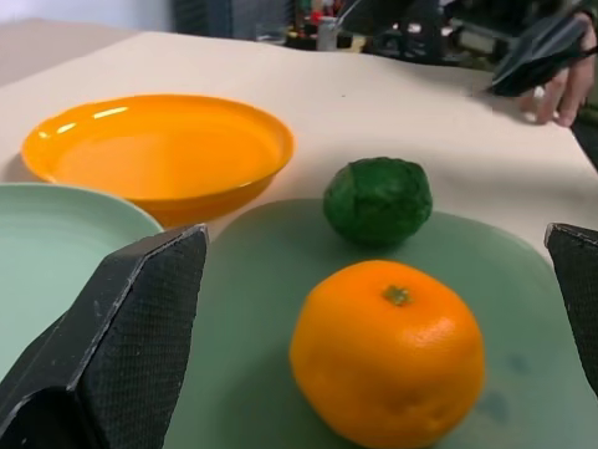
**What's the z-distance of the surface at (x=223, y=234) from the camera (inches)? No need to be exact.**
12 inches

**Could you estimate how far the dark green knobbly ball is from the camera (inches)? No need to be exact.**
11 inches

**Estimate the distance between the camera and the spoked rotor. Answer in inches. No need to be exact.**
I'd need a view that shows the spoked rotor, and this one doesn't.

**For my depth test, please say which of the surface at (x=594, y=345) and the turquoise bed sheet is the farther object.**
I'd need a view that shows the turquoise bed sheet, and this one doesn't.

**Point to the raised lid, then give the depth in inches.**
This photo doesn't show any raised lid.

